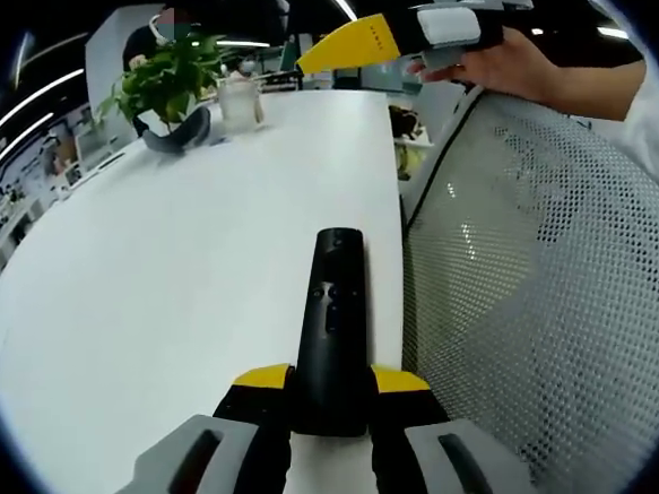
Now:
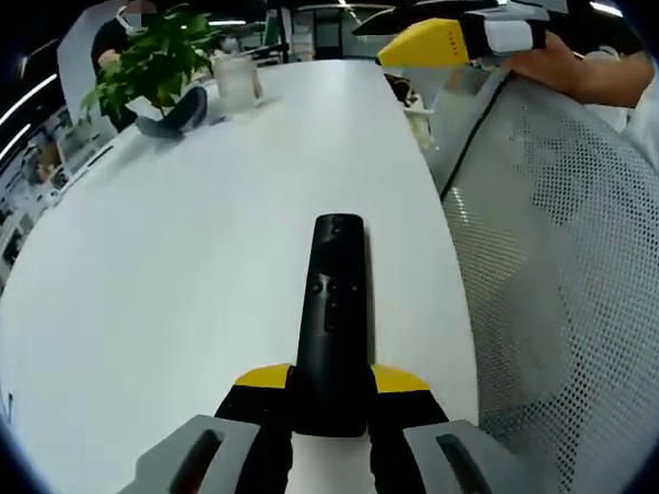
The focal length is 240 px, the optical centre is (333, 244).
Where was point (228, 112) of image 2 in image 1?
[229, 134]
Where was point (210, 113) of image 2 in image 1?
[213, 133]
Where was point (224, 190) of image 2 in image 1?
[203, 207]
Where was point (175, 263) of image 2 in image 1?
[147, 266]
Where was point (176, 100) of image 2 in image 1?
[183, 117]
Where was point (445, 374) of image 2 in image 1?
hidden
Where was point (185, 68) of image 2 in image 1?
[194, 87]
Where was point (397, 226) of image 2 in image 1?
hidden
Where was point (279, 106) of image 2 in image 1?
[281, 131]
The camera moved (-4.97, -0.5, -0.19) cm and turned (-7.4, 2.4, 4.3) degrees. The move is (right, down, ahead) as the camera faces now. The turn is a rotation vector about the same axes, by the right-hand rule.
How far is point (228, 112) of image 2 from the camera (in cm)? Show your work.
Same point in image 1: (229, 134)
Lens distortion: too large to triangulate
Estimated depth ≈ 44.7 cm
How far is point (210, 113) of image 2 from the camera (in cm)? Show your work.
Same point in image 1: (213, 133)
Lens distortion: too large to triangulate
Estimated depth ≈ 46.3 cm
